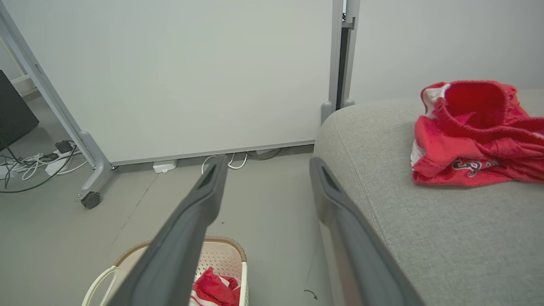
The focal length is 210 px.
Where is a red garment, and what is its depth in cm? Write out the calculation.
Position in the image: (471, 136)
Edge pixels: (477, 80), (477, 186)
Size in pixels = 186 - 80 = 106 px
Physical size ~ 12.5 cm
Distance from the camera = focal length * physical size / size in pixels = 210 * 12.5 / 106 = 24.8 cm
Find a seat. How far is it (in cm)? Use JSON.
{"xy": [425, 230], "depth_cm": 21.6}
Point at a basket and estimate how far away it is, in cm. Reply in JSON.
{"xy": [225, 255], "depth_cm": 47.2}
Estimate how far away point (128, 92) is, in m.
0.72
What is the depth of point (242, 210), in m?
0.71
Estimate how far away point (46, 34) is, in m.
0.60
